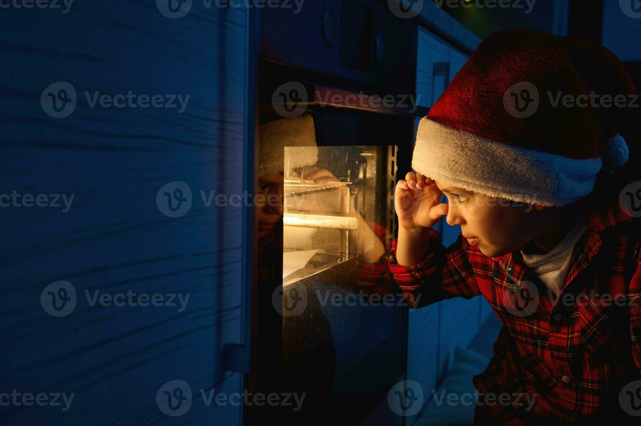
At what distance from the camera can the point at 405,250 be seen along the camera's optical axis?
1015 millimetres

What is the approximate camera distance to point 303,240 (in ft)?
2.97

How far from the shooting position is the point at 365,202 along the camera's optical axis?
106 cm

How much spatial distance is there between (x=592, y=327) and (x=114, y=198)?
28.8 inches

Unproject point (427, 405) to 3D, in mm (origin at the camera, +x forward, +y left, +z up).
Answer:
(1497, -300, -540)

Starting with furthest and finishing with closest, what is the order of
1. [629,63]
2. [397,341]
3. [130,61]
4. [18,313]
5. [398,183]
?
[629,63]
[397,341]
[398,183]
[130,61]
[18,313]

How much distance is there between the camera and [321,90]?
682 mm

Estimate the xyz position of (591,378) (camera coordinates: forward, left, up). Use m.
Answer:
(0.86, -0.44, -0.27)

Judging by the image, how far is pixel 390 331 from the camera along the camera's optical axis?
1155 millimetres

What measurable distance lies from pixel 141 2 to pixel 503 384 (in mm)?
938

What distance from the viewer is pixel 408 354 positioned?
128 centimetres

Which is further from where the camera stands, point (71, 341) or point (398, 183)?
point (398, 183)

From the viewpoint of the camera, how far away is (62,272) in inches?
17.2

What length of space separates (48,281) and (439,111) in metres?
0.56

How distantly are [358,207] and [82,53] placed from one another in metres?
0.67

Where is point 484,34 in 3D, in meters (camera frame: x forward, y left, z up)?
(2.13, -0.65, 0.71)

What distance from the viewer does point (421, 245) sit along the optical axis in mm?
1021

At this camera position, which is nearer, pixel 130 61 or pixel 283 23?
pixel 130 61

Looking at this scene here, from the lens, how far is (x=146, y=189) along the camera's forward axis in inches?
20.4

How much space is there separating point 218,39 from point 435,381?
1256 mm

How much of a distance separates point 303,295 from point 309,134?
0.25 metres

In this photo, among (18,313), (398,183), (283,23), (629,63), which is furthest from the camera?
(629,63)

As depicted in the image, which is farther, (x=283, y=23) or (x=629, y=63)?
(x=629, y=63)
